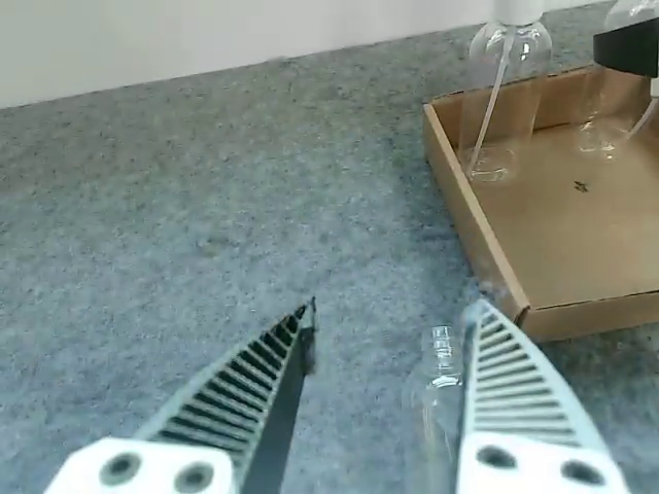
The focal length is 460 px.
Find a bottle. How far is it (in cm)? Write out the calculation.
Position in the image: (511, 46)
Edges: (470, 86), (541, 94)
Span in pixels = √((541 - 470)² + (94 - 86)²) = 71 px
Physical span ≈ 3.8 cm
Distance from the camera = focal length × physical span / span in pixels = 460 × 3.8 / 71 = 24.6 cm
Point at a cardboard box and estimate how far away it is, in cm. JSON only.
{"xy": [563, 237], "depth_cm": 26.5}
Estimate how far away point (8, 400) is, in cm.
25.6
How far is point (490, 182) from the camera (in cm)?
29.5
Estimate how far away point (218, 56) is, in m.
0.408
